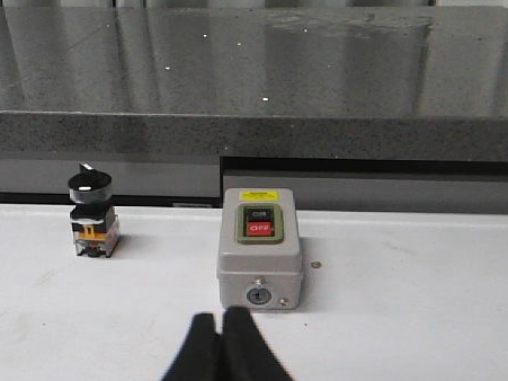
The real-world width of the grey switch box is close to six centimetres.
